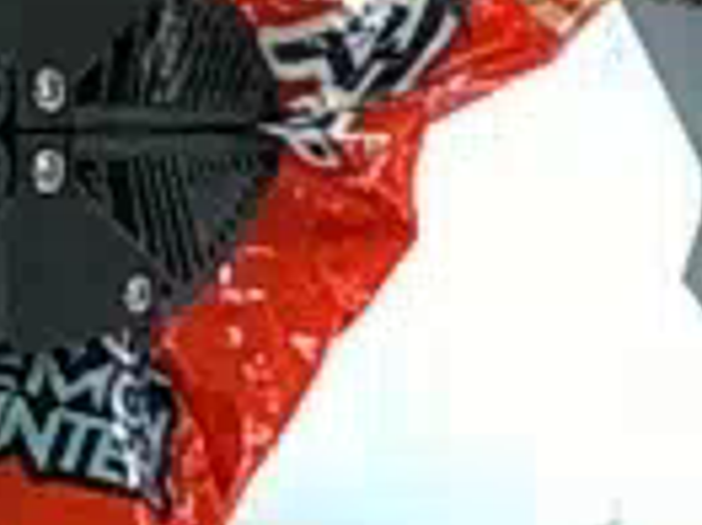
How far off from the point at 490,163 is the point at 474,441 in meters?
0.14

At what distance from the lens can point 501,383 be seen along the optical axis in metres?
0.62

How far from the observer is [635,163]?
0.69m

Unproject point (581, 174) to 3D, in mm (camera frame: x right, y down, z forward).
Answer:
(127, -48, 640)

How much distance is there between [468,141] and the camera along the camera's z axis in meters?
0.55

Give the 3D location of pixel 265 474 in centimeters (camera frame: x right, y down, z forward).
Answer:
(-3.0, 8.2, 48.7)

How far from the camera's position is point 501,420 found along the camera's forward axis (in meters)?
0.62

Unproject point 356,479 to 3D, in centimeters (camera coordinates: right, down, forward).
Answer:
(0.5, 9.4, 53.5)

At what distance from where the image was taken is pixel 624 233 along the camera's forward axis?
2.289ft

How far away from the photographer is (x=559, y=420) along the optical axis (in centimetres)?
67.6

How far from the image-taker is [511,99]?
0.57 m

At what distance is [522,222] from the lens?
0.60 m

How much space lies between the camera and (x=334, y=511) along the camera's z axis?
20.79 inches
